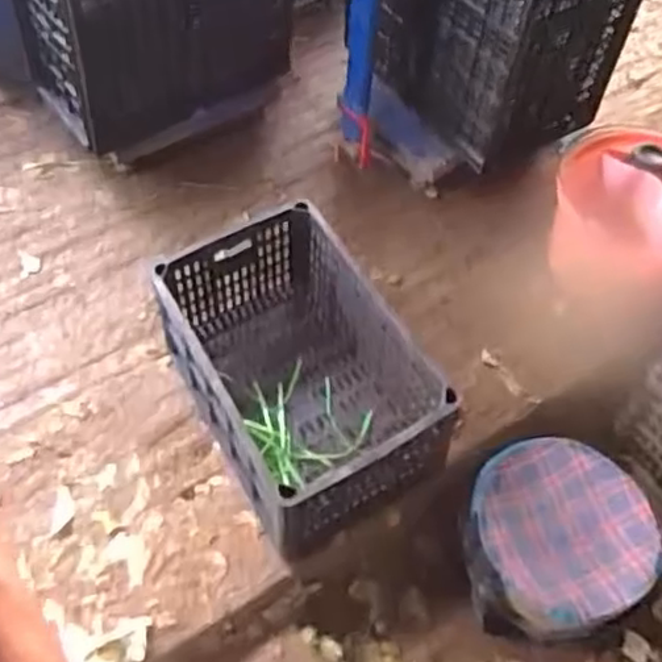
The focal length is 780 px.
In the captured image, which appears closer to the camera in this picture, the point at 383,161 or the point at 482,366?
the point at 482,366

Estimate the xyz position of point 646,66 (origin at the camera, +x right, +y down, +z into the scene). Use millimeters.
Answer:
(746, -631, 1852)

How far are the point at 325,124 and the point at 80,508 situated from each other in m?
0.943

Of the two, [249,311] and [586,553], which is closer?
[586,553]

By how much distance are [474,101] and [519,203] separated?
0.734 feet

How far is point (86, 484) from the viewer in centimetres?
126.7

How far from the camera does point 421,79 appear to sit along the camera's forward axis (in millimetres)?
1591

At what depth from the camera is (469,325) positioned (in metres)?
1.455

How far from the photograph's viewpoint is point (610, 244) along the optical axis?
1.389 meters

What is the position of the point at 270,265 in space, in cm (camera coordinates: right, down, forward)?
(-10.7, -11.8, 136.5)

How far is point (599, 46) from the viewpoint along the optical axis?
56.68 inches

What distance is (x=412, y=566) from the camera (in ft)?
4.351

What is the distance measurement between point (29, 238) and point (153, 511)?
620 mm

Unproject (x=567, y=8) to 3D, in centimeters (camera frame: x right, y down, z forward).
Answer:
(40.4, -55.1, 130.7)

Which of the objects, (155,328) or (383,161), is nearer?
(155,328)

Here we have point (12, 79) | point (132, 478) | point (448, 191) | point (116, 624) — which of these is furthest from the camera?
point (12, 79)

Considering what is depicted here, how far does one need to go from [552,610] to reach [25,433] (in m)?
0.832

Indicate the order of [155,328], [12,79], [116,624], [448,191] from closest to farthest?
[116,624]
[155,328]
[448,191]
[12,79]

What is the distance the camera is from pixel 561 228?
1.449 metres

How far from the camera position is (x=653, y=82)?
183.4cm

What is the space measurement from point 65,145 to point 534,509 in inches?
46.68

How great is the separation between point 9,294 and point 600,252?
1072 millimetres

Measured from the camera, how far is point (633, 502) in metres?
1.268
